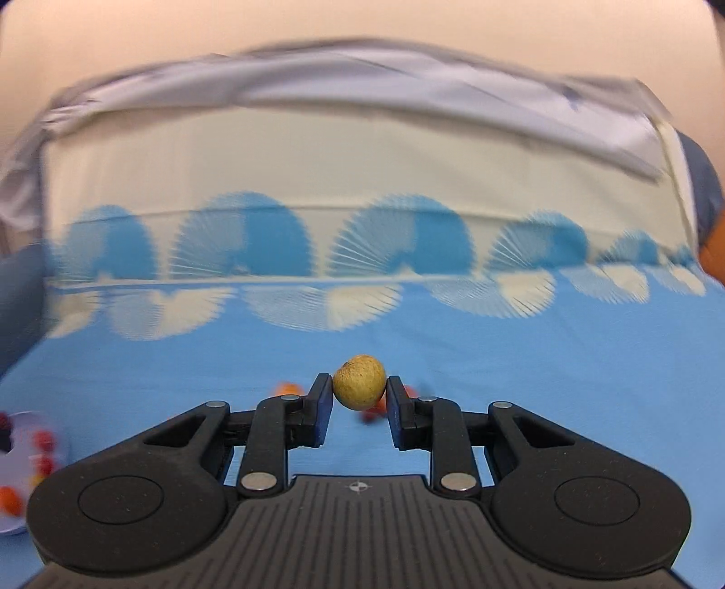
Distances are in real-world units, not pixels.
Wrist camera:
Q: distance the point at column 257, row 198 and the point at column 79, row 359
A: 42.3 centimeters
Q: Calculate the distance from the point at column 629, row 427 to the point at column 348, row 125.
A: 61.5 centimeters
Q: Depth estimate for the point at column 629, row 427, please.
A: 28.1 centimeters
